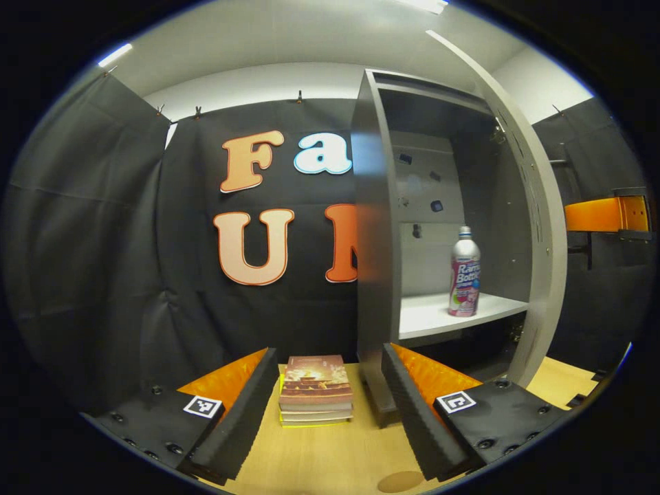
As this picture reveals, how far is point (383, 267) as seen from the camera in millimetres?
371

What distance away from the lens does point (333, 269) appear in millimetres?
757

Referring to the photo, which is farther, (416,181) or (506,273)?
(416,181)

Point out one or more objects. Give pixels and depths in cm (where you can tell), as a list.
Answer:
- wooden table (313,454)
- door (540,227)
- grey cabinet (371,227): 45.3 cm
- brown round coaster (401,481)
- pink-labelled bottle (464,271): 37.0 cm

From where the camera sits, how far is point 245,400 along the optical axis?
0.07m

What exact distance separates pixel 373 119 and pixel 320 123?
1.882ft

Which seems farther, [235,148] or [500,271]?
[235,148]

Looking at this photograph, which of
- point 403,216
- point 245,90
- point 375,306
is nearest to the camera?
point 375,306

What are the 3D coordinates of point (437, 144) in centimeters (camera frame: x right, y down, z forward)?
(38.5, -41.6, 63.7)

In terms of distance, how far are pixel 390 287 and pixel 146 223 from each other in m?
0.89

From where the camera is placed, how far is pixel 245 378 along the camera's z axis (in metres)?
0.10

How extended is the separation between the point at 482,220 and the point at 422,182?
0.23 metres

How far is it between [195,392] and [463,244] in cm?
46.5

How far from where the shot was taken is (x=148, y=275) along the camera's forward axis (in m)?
0.61

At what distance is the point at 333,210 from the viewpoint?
755 mm

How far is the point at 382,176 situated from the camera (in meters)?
0.35

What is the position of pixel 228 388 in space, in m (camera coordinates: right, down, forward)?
(-0.053, 0.084, 0.084)

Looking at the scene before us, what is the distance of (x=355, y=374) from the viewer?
0.64 meters
